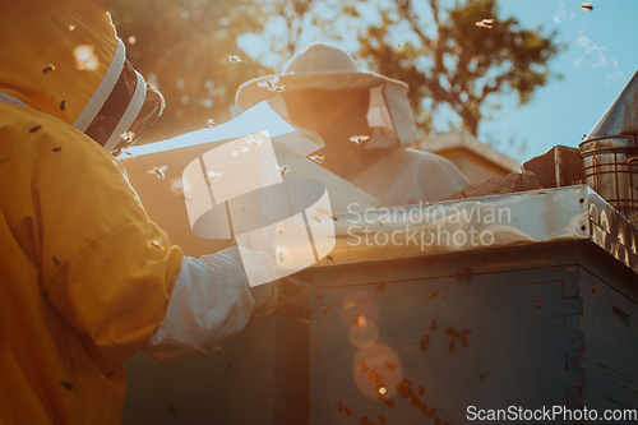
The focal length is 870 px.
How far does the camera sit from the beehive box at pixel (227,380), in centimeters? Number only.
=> 152.0
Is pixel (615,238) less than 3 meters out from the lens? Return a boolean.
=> true
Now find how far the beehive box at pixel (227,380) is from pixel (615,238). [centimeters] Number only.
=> 69.8
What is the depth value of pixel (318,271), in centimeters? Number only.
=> 149.2
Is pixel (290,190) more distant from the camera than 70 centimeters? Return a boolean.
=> true
